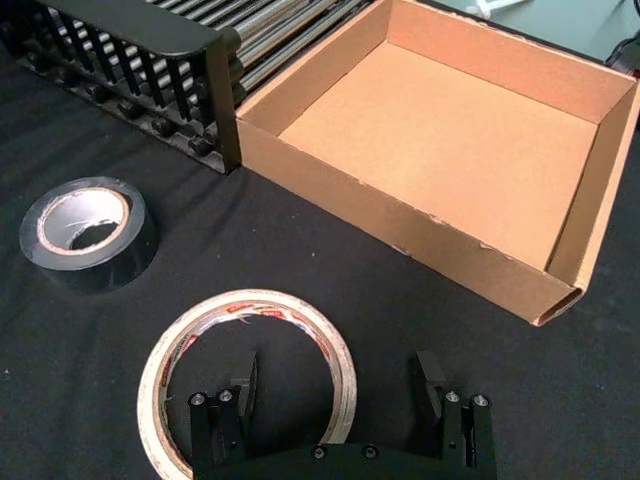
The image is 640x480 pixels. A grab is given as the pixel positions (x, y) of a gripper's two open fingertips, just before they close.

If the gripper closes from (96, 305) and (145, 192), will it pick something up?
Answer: No

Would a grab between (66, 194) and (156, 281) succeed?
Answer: Yes

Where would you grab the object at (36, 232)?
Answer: [[9, 252], [184, 235]]

